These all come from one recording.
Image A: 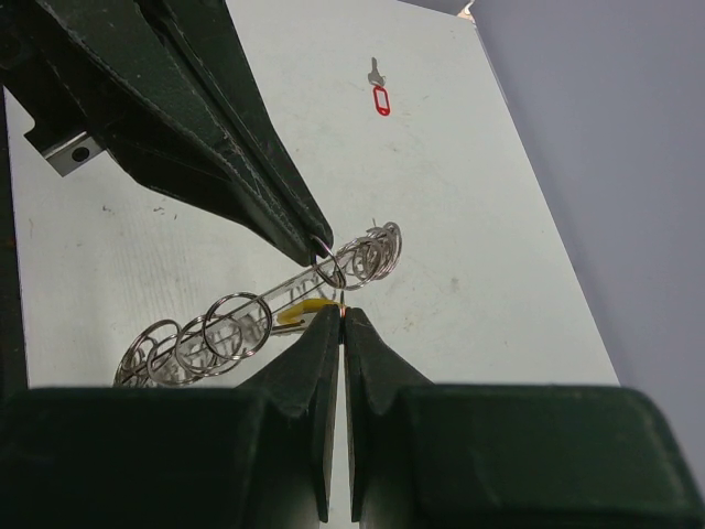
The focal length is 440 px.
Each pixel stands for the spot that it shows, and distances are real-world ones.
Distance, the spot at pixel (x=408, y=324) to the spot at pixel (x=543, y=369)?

21.8 cm

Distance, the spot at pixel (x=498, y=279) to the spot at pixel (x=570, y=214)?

21.3 cm

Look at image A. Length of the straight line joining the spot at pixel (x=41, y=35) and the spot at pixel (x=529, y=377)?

57.7 cm

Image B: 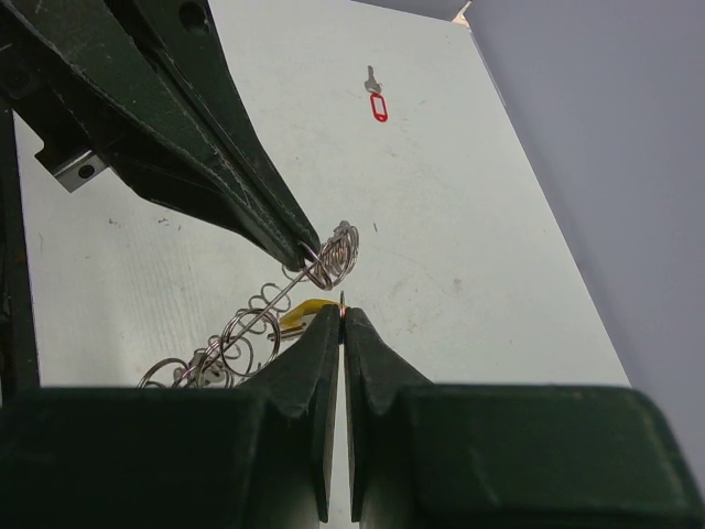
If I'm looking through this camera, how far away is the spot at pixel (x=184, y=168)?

14.7 cm

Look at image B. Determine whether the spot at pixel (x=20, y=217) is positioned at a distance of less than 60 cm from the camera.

Yes

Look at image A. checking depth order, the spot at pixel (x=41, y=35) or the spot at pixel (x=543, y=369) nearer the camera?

The spot at pixel (x=41, y=35)

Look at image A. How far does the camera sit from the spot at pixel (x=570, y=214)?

69.7 cm

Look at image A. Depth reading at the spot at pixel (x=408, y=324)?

49.2 cm

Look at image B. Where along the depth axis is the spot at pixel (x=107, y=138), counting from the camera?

14.8 cm

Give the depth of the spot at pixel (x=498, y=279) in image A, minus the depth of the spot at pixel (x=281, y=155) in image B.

8.4 cm

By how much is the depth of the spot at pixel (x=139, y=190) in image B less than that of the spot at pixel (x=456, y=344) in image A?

34.7 cm

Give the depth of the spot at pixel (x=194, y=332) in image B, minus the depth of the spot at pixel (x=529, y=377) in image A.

-16.6 cm

